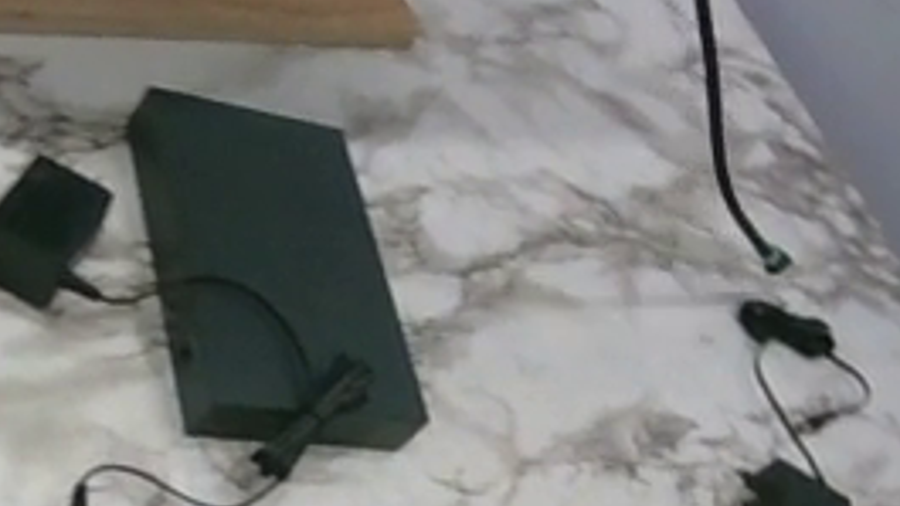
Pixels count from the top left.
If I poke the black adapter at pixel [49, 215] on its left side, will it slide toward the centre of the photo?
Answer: Yes.
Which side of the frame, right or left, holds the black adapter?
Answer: Left.
